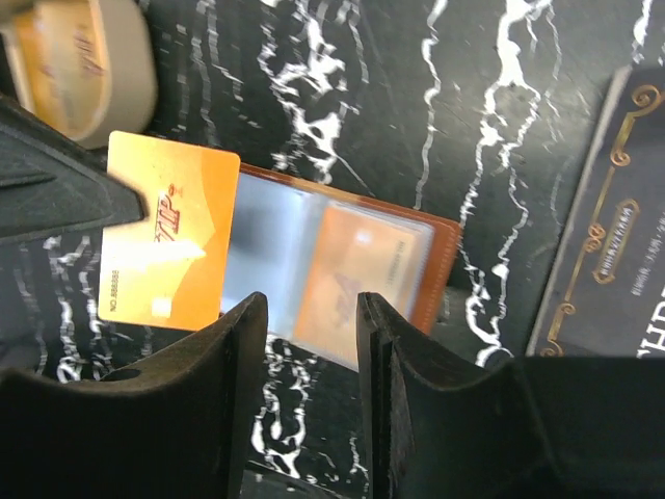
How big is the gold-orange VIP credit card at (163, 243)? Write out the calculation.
Actual size ≈ 8.2 cm
Edge pixels: (154, 325), (175, 143)
Apparent size = √((175 - 154)² + (325 - 143)²) = 183 px
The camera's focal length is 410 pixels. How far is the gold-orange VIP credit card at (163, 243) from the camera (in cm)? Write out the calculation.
Depth = focal length · actual size / apparent size = 410 · 8.2 / 183 = 18.4 cm
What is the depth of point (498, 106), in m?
0.198
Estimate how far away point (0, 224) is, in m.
0.149
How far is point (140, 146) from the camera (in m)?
0.170
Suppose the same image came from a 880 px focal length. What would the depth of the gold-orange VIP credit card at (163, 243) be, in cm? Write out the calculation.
Depth = focal length · actual size / apparent size = 880 · 8.2 / 183 = 39.4 cm
